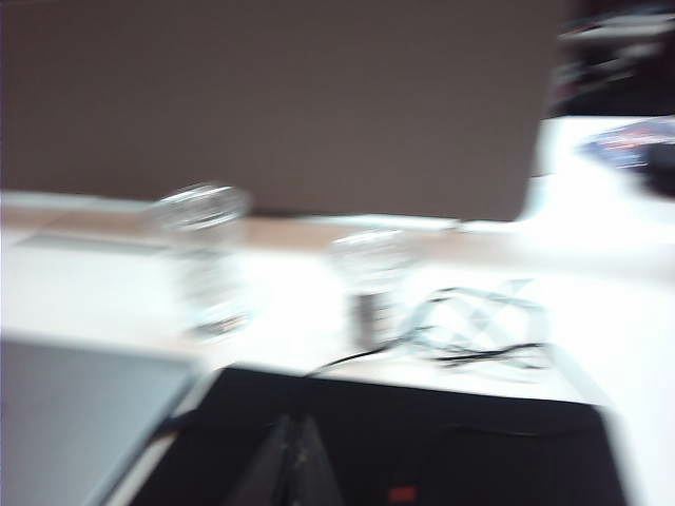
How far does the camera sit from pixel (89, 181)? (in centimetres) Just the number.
87.6
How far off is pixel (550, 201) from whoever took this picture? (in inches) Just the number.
31.8
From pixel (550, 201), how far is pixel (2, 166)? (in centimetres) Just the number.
100.2
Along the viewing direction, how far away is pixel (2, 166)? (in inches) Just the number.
35.9
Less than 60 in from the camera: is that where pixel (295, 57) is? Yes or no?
Yes.
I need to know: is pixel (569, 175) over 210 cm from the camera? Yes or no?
No.
